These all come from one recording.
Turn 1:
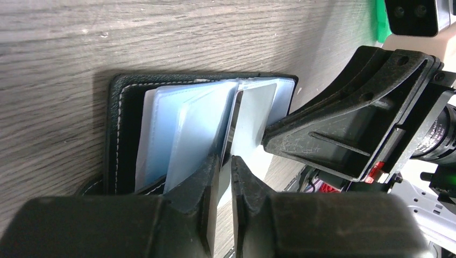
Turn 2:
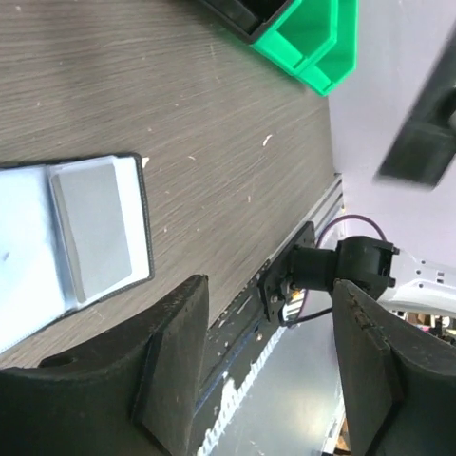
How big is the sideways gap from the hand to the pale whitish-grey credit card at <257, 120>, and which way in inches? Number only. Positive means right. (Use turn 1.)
0.9
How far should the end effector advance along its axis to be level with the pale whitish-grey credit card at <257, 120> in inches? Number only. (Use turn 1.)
1.1
